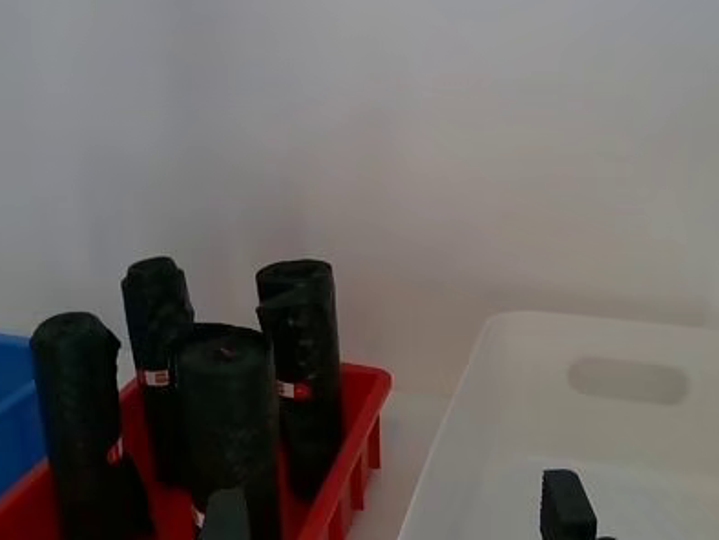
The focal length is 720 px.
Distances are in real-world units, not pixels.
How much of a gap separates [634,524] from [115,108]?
0.506 m

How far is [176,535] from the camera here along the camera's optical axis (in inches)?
18.07

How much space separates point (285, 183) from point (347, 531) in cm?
27.5

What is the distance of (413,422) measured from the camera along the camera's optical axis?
57.3 cm

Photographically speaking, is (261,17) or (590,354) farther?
(261,17)

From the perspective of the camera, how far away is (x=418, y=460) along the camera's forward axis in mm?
527

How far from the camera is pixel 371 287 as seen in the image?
59.7 cm

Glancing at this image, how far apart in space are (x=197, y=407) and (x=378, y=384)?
0.599ft

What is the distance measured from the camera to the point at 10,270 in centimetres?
70.8

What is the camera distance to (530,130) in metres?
0.511

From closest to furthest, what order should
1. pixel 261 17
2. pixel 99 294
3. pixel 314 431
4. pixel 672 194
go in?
pixel 314 431, pixel 672 194, pixel 261 17, pixel 99 294

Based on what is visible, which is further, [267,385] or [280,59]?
[280,59]

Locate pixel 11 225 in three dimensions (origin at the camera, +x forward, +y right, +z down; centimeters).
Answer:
(68.5, -32.8, -4.2)

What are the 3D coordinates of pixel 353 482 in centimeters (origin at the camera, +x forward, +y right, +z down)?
(46.3, -0.4, 13.7)

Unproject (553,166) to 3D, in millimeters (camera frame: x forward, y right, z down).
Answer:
(515, 140, -74)

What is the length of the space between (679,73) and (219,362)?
1.146 ft

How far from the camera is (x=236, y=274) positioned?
24.88 inches

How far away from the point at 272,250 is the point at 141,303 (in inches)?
7.03

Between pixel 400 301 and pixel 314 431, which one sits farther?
pixel 400 301

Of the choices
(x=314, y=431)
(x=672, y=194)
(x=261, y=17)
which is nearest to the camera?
(x=314, y=431)

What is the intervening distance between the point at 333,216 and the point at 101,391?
10.27 inches

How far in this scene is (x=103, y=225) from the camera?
65.4 centimetres

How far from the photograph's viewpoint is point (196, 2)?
552mm
